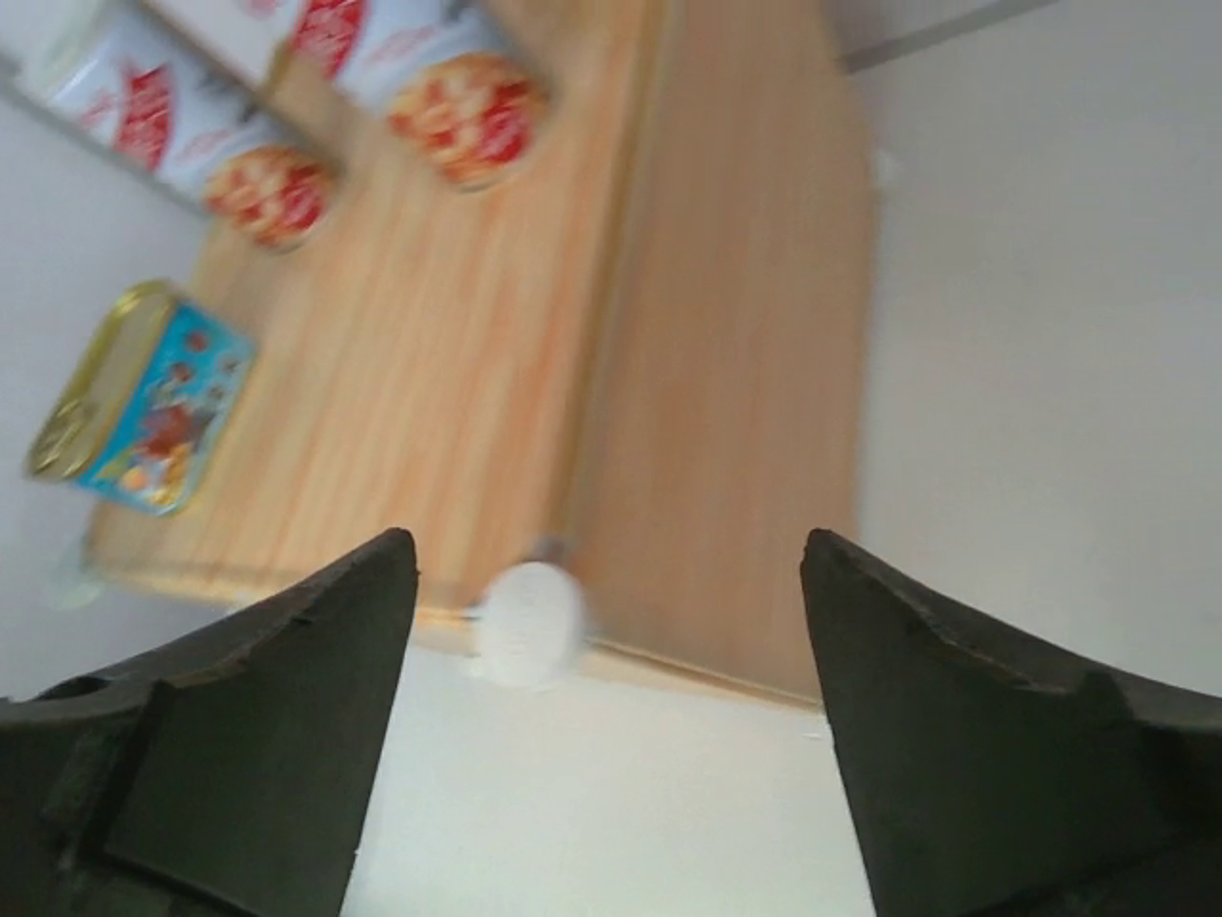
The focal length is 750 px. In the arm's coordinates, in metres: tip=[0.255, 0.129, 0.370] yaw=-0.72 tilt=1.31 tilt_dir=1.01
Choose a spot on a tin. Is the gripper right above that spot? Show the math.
Tin: pixel (134, 428)
Going straight down, the gripper lands at: (921, 679)
Offset right in the picture ≈ -0.250 m
Offset up in the picture ≈ 0.089 m
Picture right, in the arm's axes = (cos(yaw), sin(yaw)) = (cos(-0.72), sin(-0.72)) = (0.752, -0.659)
Picture up, in the arm's axes = (-sin(yaw), cos(yaw)) = (0.659, 0.752)
Move = offset right × picture right + offset up × picture up = -0.250 × (0.752, -0.659) + 0.089 × (0.659, 0.752) = (-0.129, 0.232) m
Goal = tip + move = (0.255, 0.129) + (-0.129, 0.232) = (0.126, 0.361) m
Distance to move = √((-0.129)² + 0.232²) = 0.265 m
Lined up (within 0.02 m)? 0.265 ≥ 0.02, so no
